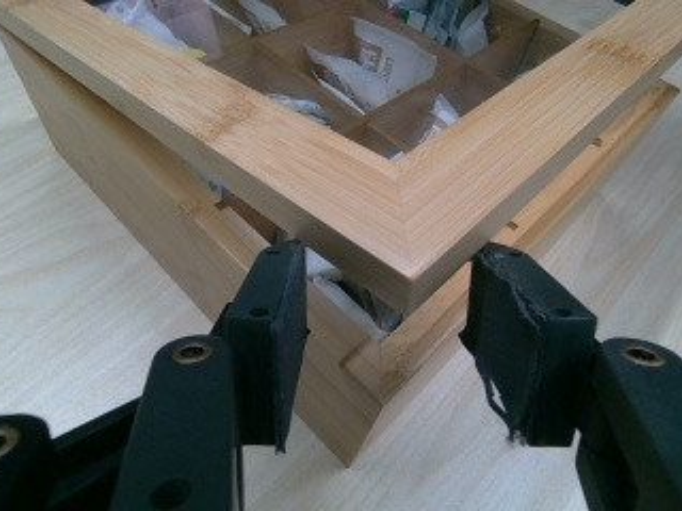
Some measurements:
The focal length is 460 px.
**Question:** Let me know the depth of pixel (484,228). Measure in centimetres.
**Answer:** 9.2

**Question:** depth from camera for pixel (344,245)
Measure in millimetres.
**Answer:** 87

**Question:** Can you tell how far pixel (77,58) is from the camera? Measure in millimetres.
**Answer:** 147

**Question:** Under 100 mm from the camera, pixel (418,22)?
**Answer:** No.

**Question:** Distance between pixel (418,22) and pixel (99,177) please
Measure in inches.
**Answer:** 6.8

